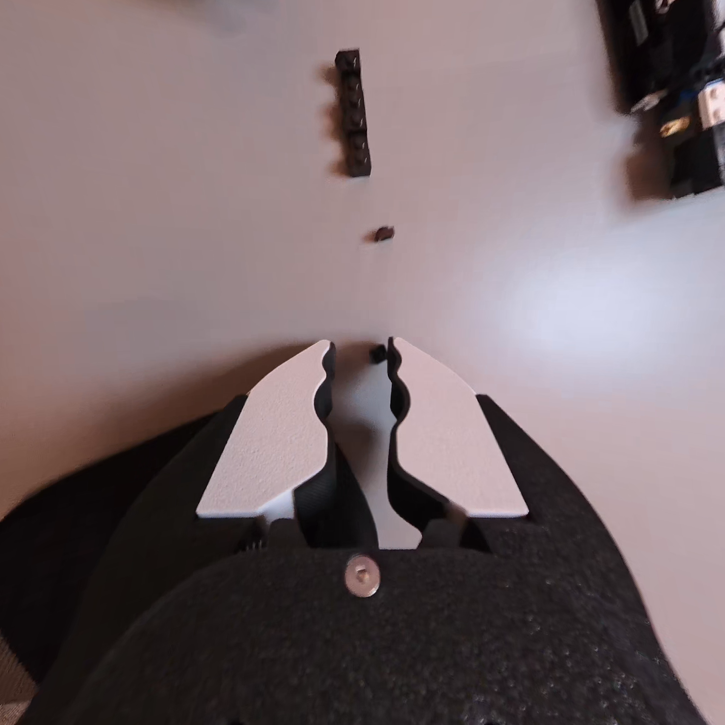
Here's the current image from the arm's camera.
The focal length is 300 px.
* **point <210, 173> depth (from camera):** 6 inches
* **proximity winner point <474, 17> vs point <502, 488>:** point <502, 488>
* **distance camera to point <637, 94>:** 6 inches
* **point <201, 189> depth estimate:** 6 inches
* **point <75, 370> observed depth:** 6 inches
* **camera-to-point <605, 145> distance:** 6 inches
